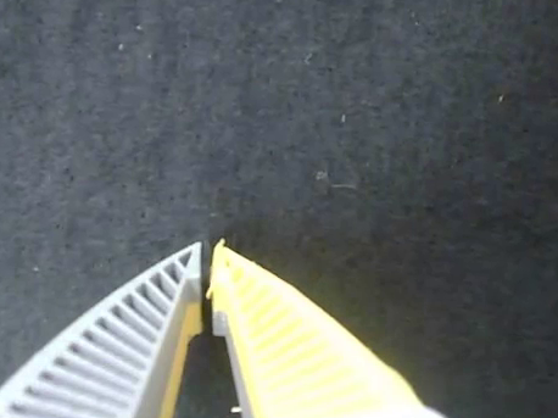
> At what distance from the camera does the spot at pixel (515, 338) appear in cm?
Somewhere near 13.4cm.
> At what distance from the camera does the spot at pixel (290, 282) appear in cm?
Somewhere near 13.3cm.
> At what distance from the camera does the spot at pixel (76, 269) appear in cm?
Somewhere near 13.3cm.
> At what distance from the camera does the spot at pixel (547, 386) appear in cm?
Somewhere near 13.4cm.
> At what distance from the camera does the spot at pixel (346, 252) appear in cm?
Somewhere near 13.3cm.
> At what distance from the camera does the spot at pixel (289, 283) appear in cm?
Somewhere near 13.3cm.
> Distance of the spot at pixel (229, 312) from the lens in cm?
It's 10.9cm away.
